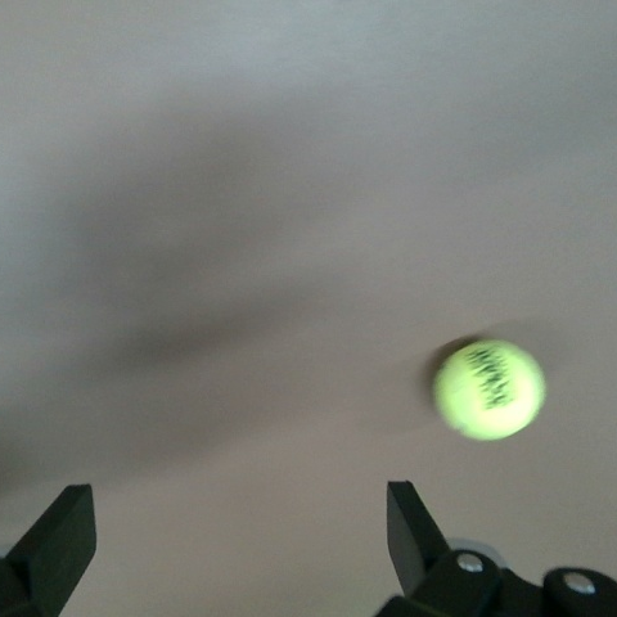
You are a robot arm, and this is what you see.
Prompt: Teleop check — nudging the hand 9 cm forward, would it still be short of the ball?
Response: Yes.

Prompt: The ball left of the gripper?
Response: No.

